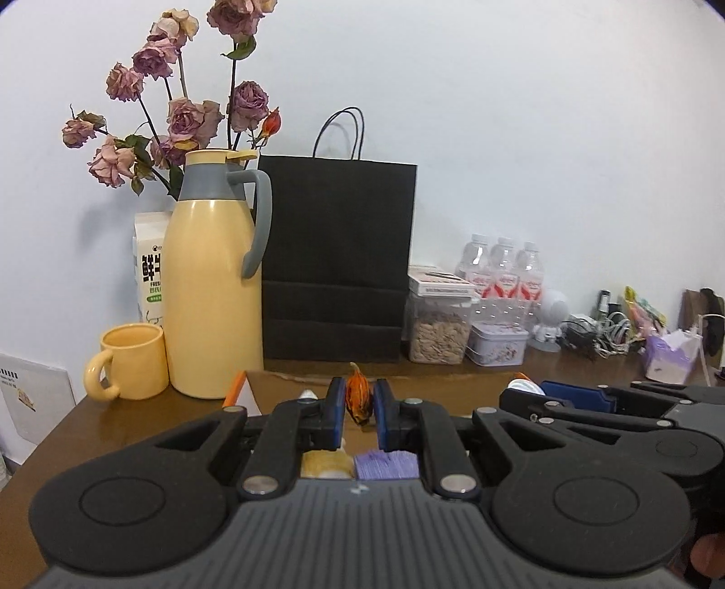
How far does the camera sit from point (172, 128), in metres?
approx. 0.350 m
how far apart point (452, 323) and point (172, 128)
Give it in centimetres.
approx. 51.6 cm
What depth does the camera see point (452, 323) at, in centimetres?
approx. 54.9 cm
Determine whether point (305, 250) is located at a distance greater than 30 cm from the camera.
yes
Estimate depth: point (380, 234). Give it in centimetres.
approx. 51.6 cm
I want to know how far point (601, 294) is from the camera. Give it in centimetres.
approx. 70.0 cm
